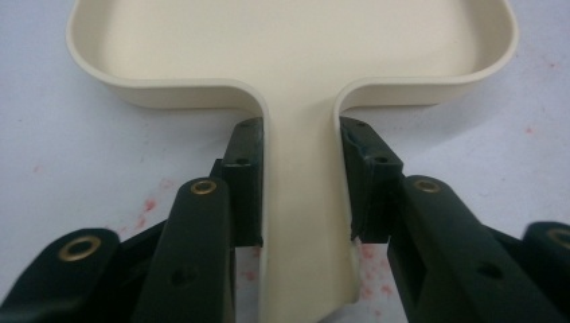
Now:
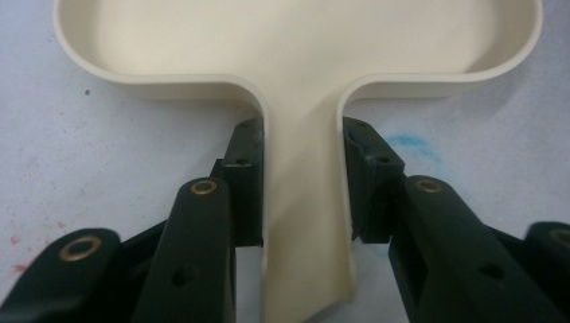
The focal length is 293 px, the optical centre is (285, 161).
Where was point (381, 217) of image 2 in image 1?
on the gripper
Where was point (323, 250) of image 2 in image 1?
moved
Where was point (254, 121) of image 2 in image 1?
on the gripper
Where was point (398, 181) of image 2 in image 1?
on the gripper
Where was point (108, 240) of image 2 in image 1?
on the gripper
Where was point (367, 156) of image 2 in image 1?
on the gripper
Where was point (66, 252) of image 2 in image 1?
on the gripper
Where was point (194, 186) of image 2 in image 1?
on the gripper
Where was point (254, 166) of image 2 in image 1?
on the gripper
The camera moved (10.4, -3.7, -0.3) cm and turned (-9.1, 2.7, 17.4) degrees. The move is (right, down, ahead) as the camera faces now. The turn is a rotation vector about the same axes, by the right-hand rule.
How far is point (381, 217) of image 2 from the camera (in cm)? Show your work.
Match in image 1: it moves with the camera, so can't triangulate
Depth ≈ 7.9 cm
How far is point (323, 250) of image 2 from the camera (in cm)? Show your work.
Match in image 1: it moved, so can't triangulate
Depth ≈ 9.5 cm
